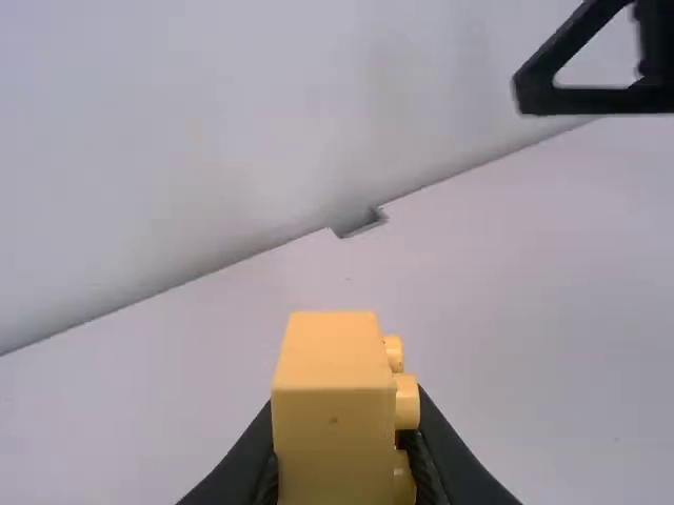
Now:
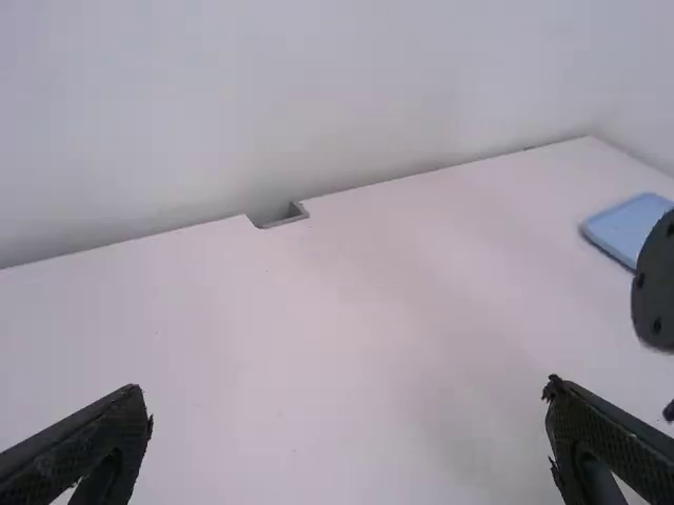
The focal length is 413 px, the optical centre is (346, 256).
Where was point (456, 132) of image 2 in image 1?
hidden
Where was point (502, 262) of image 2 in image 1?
[600, 242]
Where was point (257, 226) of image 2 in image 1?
[339, 237]
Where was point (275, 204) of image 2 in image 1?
[354, 212]
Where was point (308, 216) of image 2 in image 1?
[386, 220]
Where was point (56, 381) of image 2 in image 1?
[183, 387]
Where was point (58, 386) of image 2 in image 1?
[184, 392]
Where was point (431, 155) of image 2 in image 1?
[516, 132]
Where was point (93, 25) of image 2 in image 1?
[173, 102]
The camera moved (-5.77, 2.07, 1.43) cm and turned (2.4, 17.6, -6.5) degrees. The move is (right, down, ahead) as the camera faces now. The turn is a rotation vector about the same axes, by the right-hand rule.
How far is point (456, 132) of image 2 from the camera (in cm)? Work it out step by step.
Match in image 1: hidden, so can't triangulate
Estimated depth: about 62.3 cm
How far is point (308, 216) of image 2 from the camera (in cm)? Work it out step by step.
Match in image 1: (386, 220)
Lens distortion: small
With the camera's turn undone = (386, 220) rotated by (-2.4, -17.6, 6.5) degrees = (261, 235)
Disparity in x = 261 - 308 = -47 px
Pixels from centre = 261 - 346 = -85 px
Depth = (focal length * move right - pixels from centre * move ahead) / disparity = (413 * (-5.77) - (-85) * 1.43) / (-47) = (-2383.01 - (-121.55)) / (-47) = -2261.46 / (-47) = 48.1 cm
